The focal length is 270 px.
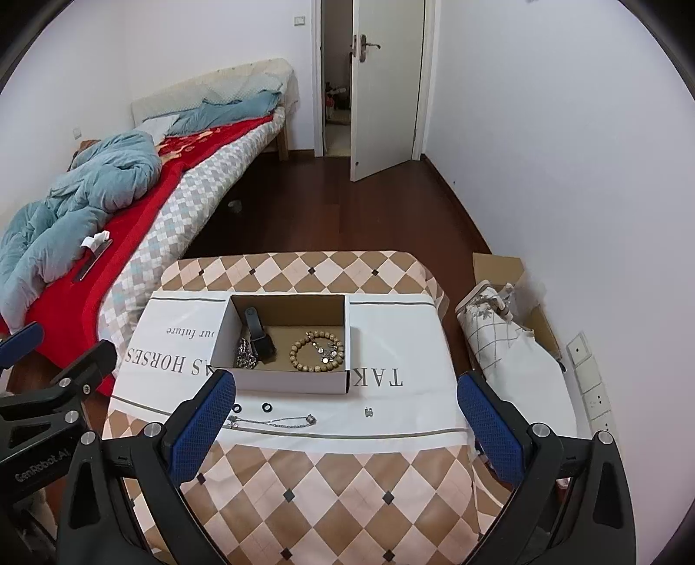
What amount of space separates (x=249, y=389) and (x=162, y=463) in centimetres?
32.3

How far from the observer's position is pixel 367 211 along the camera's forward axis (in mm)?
1512

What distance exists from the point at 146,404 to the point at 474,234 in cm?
153.6

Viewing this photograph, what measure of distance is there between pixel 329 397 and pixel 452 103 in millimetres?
1893

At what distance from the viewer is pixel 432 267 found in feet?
3.970

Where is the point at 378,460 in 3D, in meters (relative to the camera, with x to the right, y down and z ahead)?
(0.041, 0.209, 0.292)

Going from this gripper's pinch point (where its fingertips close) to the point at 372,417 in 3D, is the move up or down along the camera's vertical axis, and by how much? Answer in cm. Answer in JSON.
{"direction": "down", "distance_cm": 12.7}

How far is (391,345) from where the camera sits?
1.338 feet

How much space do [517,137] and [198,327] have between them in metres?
1.278

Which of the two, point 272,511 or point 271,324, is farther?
point 271,324

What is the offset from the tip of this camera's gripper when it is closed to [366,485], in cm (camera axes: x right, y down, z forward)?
(2.5, 19.7, 14.1)

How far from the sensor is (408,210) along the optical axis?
154.4cm

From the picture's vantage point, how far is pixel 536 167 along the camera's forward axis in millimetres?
739

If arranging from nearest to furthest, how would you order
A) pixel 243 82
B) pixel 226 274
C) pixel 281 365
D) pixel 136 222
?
pixel 281 365 < pixel 226 274 < pixel 136 222 < pixel 243 82

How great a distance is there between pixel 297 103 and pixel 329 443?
2.317 meters

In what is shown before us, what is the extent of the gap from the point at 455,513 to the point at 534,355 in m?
0.611

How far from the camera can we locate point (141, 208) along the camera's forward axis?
63.2 cm

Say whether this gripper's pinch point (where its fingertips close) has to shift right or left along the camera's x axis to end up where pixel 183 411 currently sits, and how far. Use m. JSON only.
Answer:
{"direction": "left", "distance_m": 0.057}

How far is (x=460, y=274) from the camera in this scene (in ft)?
3.894

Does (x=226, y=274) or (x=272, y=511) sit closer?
(x=272, y=511)

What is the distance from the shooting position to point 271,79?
58.95 inches

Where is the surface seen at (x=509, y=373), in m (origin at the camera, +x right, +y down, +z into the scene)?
(0.451, 0.215, 0.615)

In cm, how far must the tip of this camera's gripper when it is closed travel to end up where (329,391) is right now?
23.6

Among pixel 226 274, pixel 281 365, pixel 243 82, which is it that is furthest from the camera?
pixel 243 82

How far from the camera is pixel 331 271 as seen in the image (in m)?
0.515

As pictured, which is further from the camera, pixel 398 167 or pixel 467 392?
pixel 398 167

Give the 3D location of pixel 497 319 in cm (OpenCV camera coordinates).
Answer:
(47.0, 7.5, 73.6)
